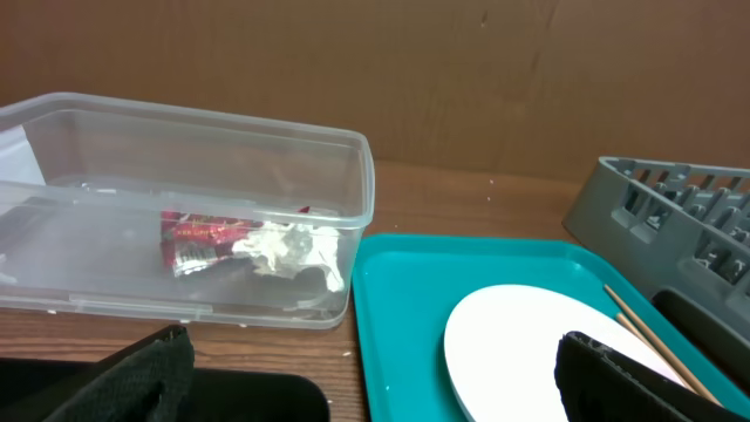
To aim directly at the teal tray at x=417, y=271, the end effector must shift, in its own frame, down.
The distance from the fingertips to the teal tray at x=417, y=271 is 30 cm.
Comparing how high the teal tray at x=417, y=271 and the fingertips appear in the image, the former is higher.
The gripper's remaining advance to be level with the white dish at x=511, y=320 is 19 cm.
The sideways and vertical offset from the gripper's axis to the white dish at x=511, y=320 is 12 cm to the right and 16 cm down.
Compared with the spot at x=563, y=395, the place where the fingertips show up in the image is higher.
